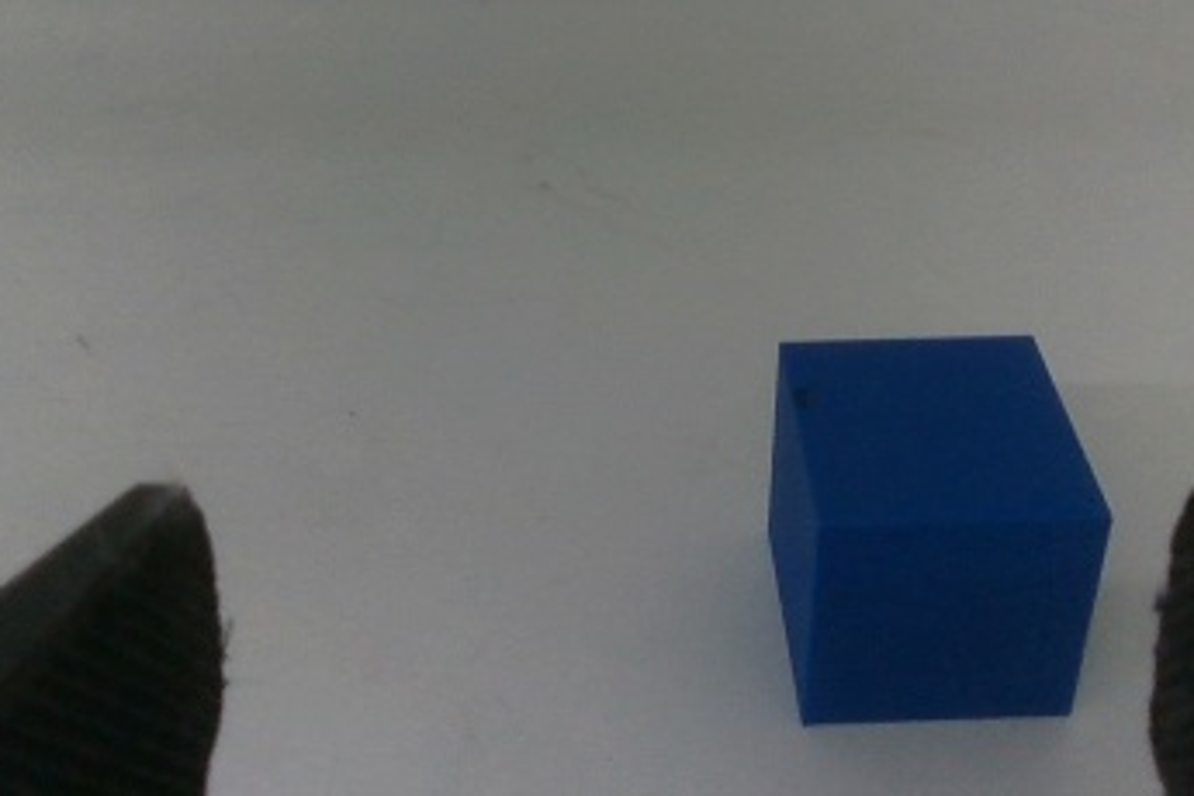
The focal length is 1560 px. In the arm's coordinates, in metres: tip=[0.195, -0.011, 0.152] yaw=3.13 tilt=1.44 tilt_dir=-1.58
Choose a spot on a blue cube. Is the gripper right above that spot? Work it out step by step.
Blue cube: pixel (932, 527)
Spot straight below the gripper: below the picture
Gap right in the picture ≈ 0.046 m
Gap up in the picture ≈ 0.112 m
Picture right, in the arm's axes = (cos(yaw), sin(yaw)) = (cos(3.13), sin(3.13)) = (-1.000, 0.012)
Picture up, in the arm's axes = (-sin(yaw), cos(yaw)) = (-0.012, -1.000)
Move = gap right × picture right + gap up × picture up = 0.046 × (-1.000, 0.012) + 0.112 × (-0.012, -1.000) = (-0.047, -0.111) m
Target = tip + move = (0.195, -0.011) + (-0.047, -0.111) = (0.148, -0.122) m
Distance to move = √((-0.047)² + (-0.111)²) = 0.121 m
Lined up (within 0.02 m)? 0.121 ≥ 0.02, so no
